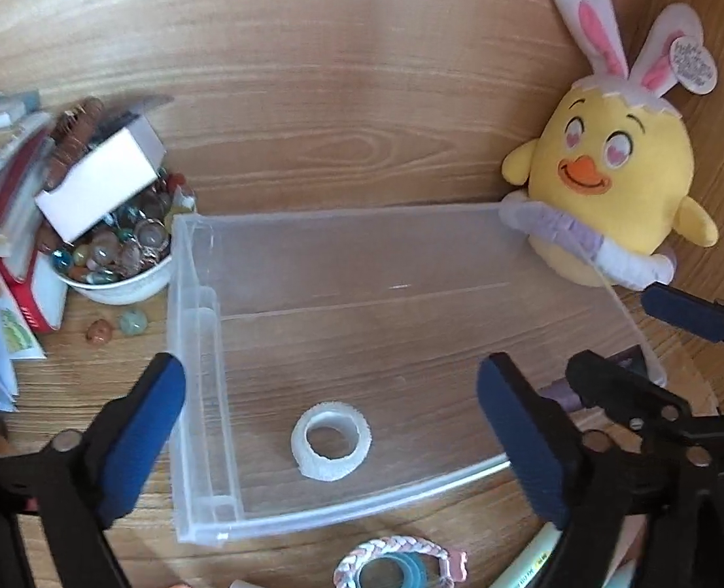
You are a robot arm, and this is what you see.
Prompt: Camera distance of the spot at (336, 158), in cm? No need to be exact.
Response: About 31 cm from the camera.

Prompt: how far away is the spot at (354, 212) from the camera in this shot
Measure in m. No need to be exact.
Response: Roughly 0.23 m.

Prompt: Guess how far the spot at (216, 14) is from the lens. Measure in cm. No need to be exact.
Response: 19 cm or so.

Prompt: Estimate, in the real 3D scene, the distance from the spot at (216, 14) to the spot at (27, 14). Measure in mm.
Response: I get 130 mm.

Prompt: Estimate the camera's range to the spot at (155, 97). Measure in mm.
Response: Close to 218 mm.

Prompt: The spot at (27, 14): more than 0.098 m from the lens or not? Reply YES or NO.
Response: YES

